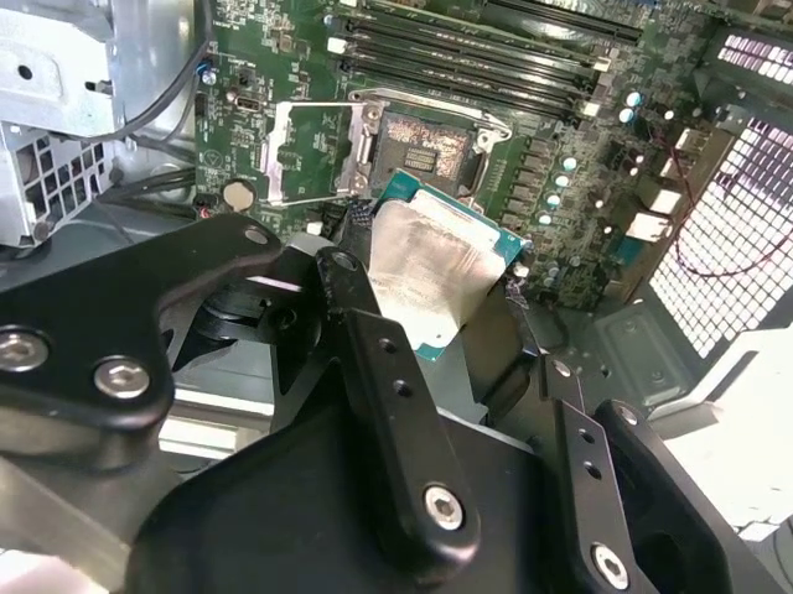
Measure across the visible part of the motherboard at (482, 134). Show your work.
Real size ≈ 28.9 cm
Opposite edges: (198, 95), (665, 160)
Apparent size = √((665 - 198)² + (160 - 95)²) = 472 px
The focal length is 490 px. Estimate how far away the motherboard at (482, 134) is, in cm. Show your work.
Distance = focal length · real size / apparent size = 490 · 28.9 / 472 = 30.0 cm
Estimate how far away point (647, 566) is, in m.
0.09
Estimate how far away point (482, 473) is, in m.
0.08
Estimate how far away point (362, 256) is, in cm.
12.7
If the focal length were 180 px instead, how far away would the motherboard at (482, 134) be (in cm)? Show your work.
Distance = focal length · real size / apparent size = 180 · 28.9 / 472 = 11.0 cm
